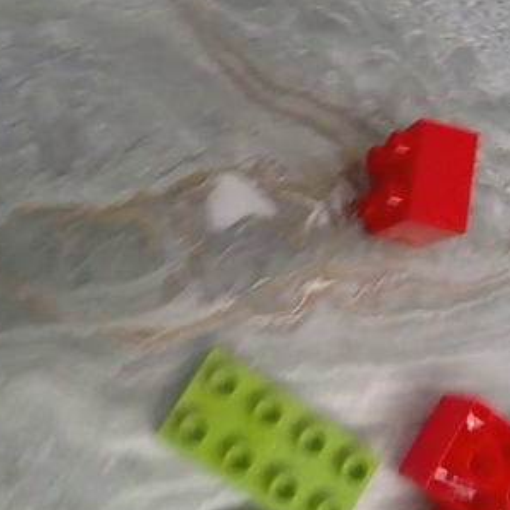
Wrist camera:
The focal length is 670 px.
Pick right or left: where is the red plastic brick at (471, 459) relative to the lime green brick at (307, 471) in the photo?
a. left
b. right
=> b
Would the robot find the lime green brick at (307, 471) too wide for its fingers, which open to 2 centimetres?
a. No
b. Yes
=> b
